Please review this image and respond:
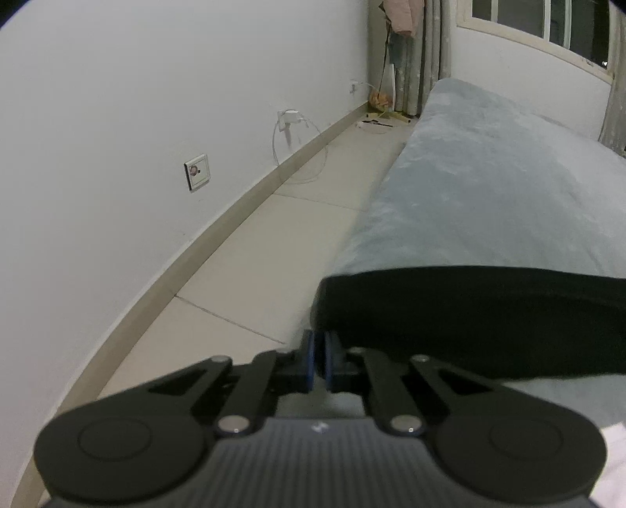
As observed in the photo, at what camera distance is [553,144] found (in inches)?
21.77

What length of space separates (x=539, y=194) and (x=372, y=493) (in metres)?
0.459

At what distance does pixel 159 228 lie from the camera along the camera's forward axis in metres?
0.690

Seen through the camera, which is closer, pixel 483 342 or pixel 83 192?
pixel 483 342

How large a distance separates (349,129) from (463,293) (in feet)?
5.703

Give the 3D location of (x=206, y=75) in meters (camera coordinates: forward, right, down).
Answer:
(0.645, -0.323, -0.550)

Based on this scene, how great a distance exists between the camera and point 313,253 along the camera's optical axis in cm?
91.1

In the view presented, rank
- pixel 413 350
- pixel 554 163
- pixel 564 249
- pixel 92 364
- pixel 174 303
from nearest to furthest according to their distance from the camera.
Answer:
pixel 413 350 → pixel 564 249 → pixel 554 163 → pixel 92 364 → pixel 174 303

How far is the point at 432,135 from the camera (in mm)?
458

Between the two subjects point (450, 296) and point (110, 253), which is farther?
point (110, 253)

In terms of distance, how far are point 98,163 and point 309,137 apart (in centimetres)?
101.6

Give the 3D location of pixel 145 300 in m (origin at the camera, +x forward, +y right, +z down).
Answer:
(0.692, -0.477, 0.085)

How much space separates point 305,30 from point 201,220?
95.6 cm

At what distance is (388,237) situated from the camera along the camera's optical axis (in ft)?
0.838

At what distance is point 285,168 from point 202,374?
3.938 ft

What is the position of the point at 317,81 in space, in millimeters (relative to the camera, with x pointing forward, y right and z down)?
(1200, -12, -909)

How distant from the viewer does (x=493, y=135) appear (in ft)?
1.703

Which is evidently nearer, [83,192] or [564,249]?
[564,249]

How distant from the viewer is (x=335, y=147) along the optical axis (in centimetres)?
148.5

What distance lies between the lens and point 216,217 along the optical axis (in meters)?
0.890

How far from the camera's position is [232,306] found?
77.1cm

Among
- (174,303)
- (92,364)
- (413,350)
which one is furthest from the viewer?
(174,303)

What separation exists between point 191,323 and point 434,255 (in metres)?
0.685
